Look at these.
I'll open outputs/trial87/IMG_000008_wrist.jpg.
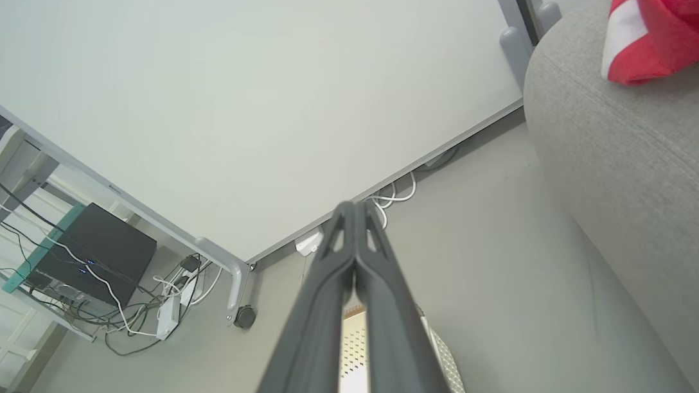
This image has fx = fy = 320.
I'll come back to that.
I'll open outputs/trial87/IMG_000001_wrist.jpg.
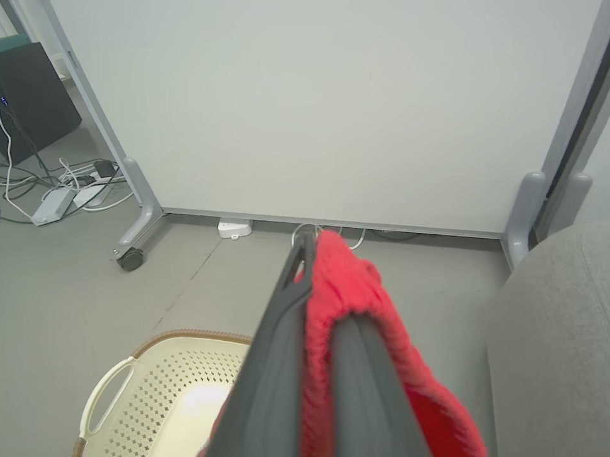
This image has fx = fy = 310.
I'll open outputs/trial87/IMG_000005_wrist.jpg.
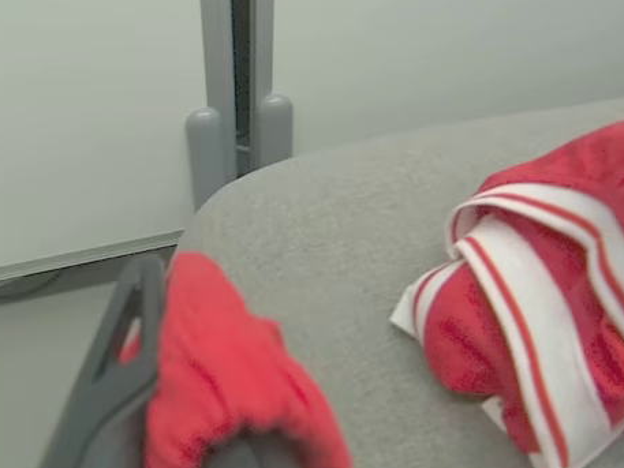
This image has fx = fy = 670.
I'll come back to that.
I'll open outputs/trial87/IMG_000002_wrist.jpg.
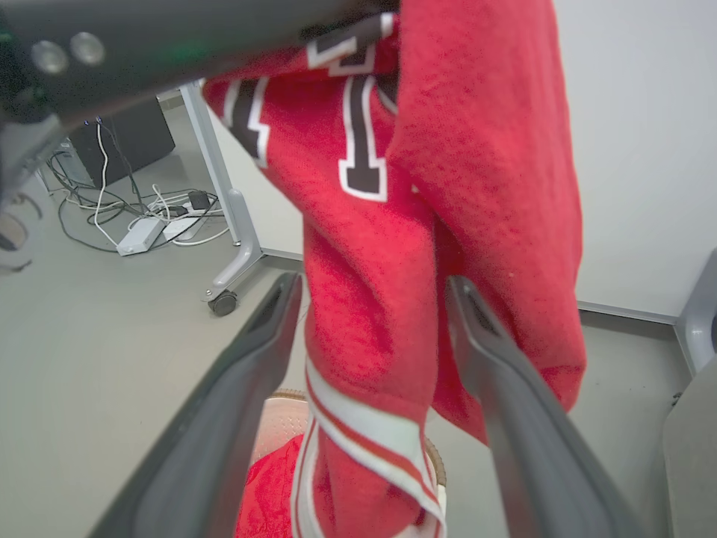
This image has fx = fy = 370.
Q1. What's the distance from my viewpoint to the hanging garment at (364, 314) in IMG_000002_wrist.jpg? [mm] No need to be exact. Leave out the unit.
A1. 88

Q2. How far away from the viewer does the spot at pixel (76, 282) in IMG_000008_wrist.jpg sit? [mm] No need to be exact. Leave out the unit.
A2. 1521

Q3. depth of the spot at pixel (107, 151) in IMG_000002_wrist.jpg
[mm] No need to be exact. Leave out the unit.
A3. 1604

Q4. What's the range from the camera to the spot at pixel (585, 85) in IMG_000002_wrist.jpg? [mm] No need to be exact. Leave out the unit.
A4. 468

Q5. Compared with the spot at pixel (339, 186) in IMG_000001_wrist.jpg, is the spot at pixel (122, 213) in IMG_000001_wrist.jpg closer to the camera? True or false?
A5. false

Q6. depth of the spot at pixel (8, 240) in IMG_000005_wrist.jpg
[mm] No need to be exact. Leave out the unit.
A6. 709

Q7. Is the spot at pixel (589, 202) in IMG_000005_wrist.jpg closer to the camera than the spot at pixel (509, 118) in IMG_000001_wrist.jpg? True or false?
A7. true

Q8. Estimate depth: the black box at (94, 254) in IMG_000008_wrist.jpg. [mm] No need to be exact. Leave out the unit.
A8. 1685

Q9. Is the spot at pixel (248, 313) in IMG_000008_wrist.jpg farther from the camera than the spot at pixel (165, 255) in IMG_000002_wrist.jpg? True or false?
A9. false

